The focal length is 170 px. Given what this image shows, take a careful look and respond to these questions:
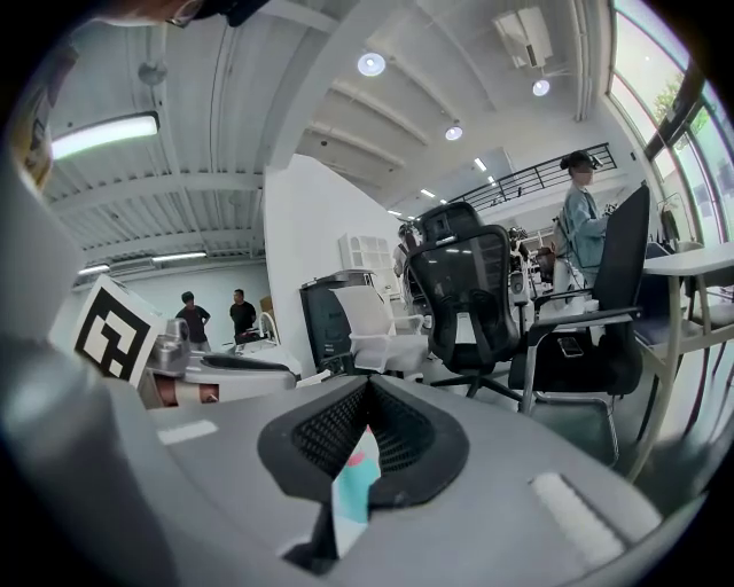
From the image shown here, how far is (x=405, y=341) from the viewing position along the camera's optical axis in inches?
41.22

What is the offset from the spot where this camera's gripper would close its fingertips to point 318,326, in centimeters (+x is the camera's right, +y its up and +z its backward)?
(-43.8, -25.4, -135.9)

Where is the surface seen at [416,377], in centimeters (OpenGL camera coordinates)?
(37.4, -67.8, -124.7)

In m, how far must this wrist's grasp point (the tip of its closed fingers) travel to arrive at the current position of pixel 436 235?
0.777

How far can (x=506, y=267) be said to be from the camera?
0.620m

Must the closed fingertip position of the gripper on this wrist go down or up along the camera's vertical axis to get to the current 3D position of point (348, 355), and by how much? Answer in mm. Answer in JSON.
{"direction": "down", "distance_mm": 145}

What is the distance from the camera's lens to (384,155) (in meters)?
4.883

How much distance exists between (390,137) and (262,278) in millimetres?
5659

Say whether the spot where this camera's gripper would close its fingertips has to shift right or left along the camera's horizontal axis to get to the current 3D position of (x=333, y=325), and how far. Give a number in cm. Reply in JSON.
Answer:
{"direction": "left", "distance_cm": 28.1}

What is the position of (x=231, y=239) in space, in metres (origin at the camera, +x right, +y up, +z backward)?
(-2.834, 1.074, -2.924)

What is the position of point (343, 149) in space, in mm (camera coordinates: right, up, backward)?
(-791, 4379, -4441)

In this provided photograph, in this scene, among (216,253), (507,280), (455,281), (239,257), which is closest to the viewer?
(507,280)

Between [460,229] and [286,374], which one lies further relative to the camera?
[460,229]

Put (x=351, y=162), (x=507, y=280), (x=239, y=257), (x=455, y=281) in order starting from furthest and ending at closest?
1. (x=351, y=162)
2. (x=239, y=257)
3. (x=455, y=281)
4. (x=507, y=280)

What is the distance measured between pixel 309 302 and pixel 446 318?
1158mm

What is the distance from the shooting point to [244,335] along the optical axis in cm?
214.6

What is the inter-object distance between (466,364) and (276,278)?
60.45 inches

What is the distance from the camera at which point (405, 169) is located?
5.326 meters

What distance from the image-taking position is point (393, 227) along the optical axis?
3.822 meters

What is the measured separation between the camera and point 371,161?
512.2cm

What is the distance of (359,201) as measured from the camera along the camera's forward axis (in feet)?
10.732

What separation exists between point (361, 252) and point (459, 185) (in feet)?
15.216

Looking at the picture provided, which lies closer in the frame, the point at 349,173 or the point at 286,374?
the point at 286,374

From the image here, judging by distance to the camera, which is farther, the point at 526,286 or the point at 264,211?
the point at 526,286

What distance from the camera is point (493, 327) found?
708 mm

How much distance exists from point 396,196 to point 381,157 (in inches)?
58.56

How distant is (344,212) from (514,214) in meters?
4.061
